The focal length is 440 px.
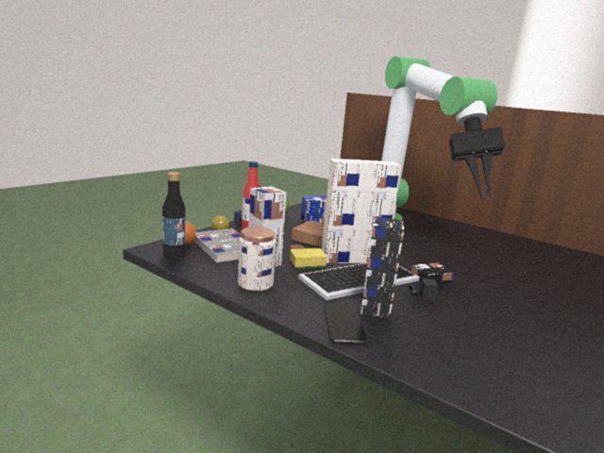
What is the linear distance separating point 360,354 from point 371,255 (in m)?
0.214

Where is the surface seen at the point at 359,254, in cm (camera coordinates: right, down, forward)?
(16.5, 8.0, 126.5)

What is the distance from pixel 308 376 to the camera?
6.744 ft

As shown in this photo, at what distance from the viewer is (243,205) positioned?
1.438 m

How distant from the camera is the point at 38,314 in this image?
237.1 centimetres

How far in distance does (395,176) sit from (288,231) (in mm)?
448

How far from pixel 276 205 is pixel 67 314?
182.6cm

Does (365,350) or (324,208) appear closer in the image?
(365,350)

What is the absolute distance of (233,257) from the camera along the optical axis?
1221 millimetres

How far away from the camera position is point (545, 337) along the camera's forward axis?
952 mm

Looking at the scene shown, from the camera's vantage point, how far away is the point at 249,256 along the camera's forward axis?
101.8 cm

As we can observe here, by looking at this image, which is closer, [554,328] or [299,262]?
[554,328]

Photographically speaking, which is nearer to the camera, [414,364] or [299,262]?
[414,364]

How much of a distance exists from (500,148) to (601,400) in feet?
2.199

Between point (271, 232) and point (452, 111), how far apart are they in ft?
2.081

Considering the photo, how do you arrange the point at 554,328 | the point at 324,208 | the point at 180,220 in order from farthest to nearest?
the point at 324,208 → the point at 180,220 → the point at 554,328

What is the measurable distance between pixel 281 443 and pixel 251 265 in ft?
3.172

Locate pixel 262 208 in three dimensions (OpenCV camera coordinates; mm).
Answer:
(-100, -47, 1124)

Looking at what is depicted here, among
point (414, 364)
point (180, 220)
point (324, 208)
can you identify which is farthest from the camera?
point (324, 208)

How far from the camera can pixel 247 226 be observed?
1.449m

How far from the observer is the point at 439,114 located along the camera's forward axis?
1.760 meters

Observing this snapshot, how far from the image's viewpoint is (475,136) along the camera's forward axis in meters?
1.206

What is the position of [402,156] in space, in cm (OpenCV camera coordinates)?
(36.0, -25.2, 156.9)
